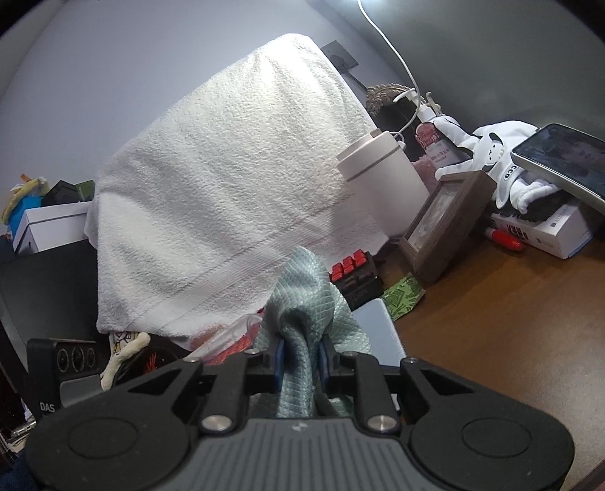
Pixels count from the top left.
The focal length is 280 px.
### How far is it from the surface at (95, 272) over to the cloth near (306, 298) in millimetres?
606

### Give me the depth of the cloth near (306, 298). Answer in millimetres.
117

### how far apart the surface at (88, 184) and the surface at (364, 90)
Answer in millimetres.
779

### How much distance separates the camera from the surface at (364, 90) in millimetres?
502

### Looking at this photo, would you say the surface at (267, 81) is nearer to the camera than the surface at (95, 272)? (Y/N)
Y.

